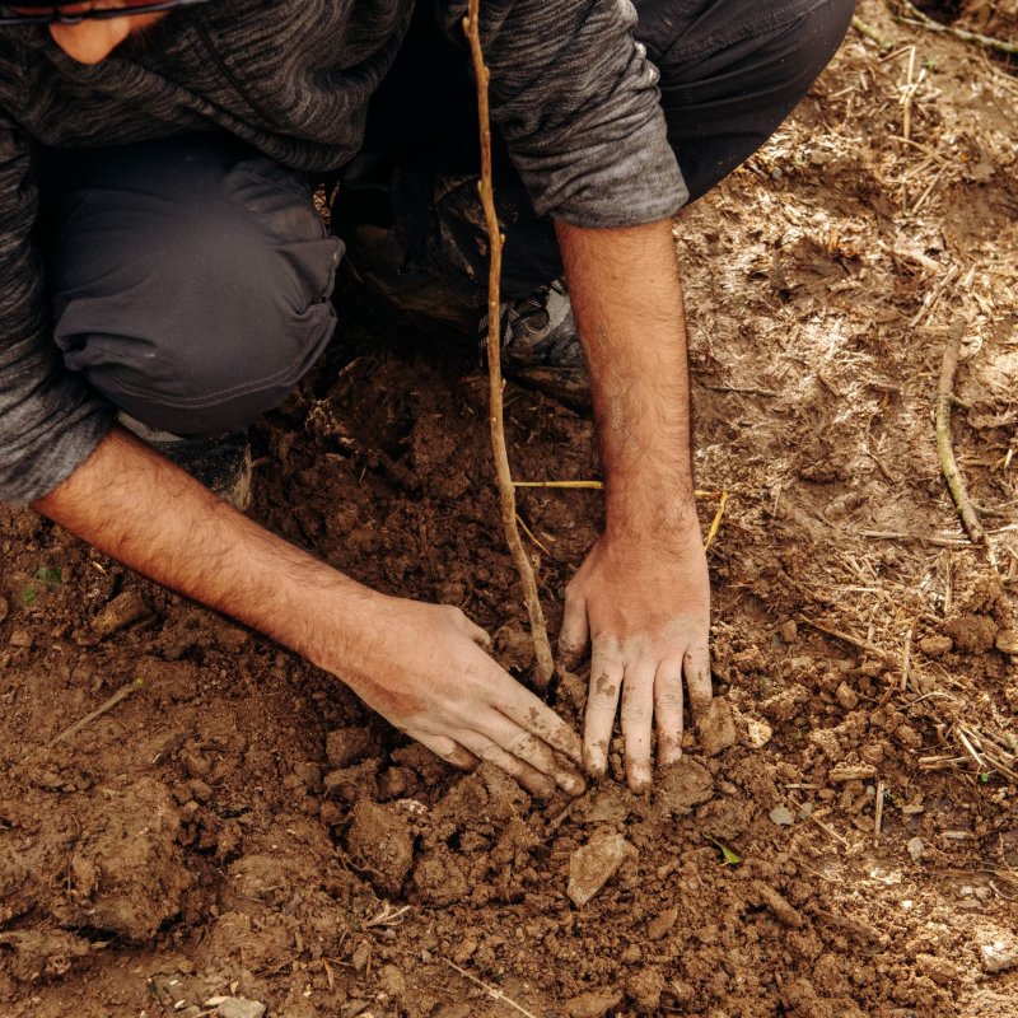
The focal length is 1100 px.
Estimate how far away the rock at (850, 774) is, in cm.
212.9
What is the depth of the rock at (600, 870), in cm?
194.7
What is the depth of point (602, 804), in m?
2.04
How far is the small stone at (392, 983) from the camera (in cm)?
180.5
